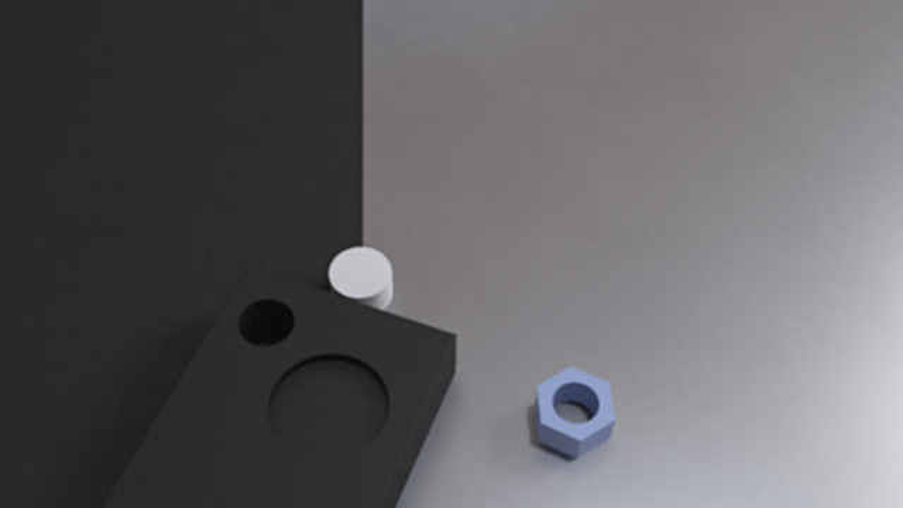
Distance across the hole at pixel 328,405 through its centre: 51 mm
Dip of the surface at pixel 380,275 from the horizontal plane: 1 deg
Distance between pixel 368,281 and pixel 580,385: 110 mm
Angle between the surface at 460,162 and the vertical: 90 deg
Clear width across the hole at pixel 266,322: 25 mm
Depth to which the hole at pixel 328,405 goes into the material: 5 mm
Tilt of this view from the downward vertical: 37 deg
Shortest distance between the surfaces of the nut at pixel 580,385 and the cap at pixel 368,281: 87 mm
